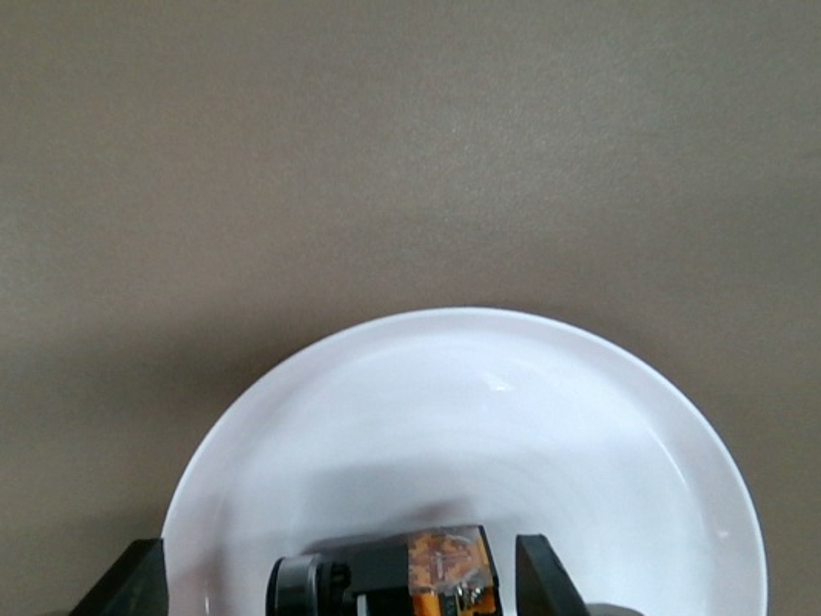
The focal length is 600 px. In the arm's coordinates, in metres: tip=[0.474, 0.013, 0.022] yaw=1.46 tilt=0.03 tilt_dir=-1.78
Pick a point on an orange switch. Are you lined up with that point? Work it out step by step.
Orange switch: at (398, 607)
Going straight down, the gripper lands at: (347, 505)
Error right in the image ≈ 0.015 m
Error up in the image ≈ -0.019 m
Image right, in the arm's axes = (cos(yaw), sin(yaw)) = (cos(1.46), sin(1.46)) = (0.111, 0.994)
Image up, in the arm's axes = (-sin(yaw), cos(yaw)) = (-0.994, 0.111)
Move = error right × image right + error up × image up = 0.015 × (0.111, 0.994) + (-0.019) × (-0.994, 0.111) = (0.021, 0.013) m
Goal = tip + move = (0.474, 0.013) + (0.021, 0.013) = (0.495, 0.026) m
Length of the move = √(0.021² + 0.013²) = 0.025 m
Lined up (within 0.02 m)? 0.025 ≥ 0.02, so no
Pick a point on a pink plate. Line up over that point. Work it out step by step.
Pink plate: at (605, 420)
Going straight down, the gripper lands at: (347, 505)
Error right in the image ≈ 0.081 m
Error up in the image ≈ 0.028 m
Image right, in the arm's axes = (cos(yaw), sin(yaw)) = (cos(1.46), sin(1.46)) = (0.111, 0.994)
Image up, in the arm's axes = (-sin(yaw), cos(yaw)) = (-0.994, 0.111)
Move = error right × image right + error up × image up = 0.081 × (0.111, 0.994) + 0.028 × (-0.994, 0.111) = (-0.019, 0.084) m
Goal = tip + move = (0.474, 0.013) + (-0.019, 0.084) = (0.455, 0.097) m
Length of the move = √((-0.019)² + 0.084²) = 0.086 m
Lined up already (within 0.02 m)? 0.086 ≥ 0.02, so no
